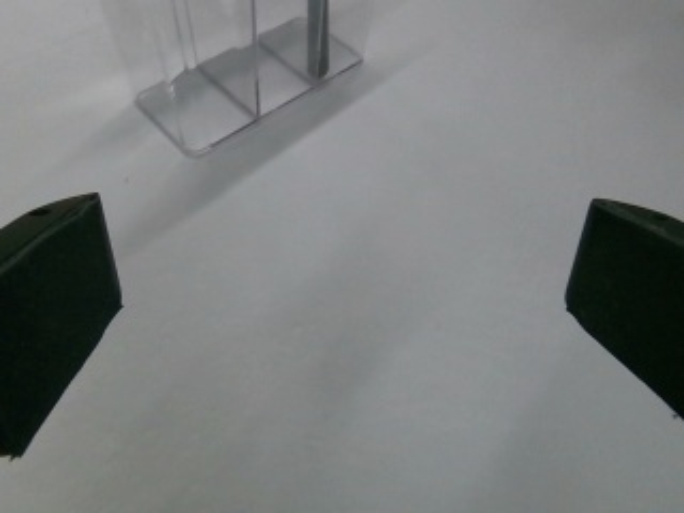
Q1. Compare the depth of the spot at pixel [385, 212] and the spot at pixel [75, 45]; which is closer to the camera?
A1. The spot at pixel [385, 212].

Q2. I want to know how far the spot at pixel [682, 400] is from the camera. (Unit: inches) Round it. Spell it out.
A2. Three inches.

Q3. How much distance lies between the organiser at pixel [227, 86] and the brush handle at pixel [317, 37], point to point in inches? Round it. Spell it out.
A3. Two inches.

Q4. Tell me how far into the scene the spot at pixel [387, 199] sits, measured from the camera. (Unit: inches) Round it. Spell it out.
A4. Nine inches.

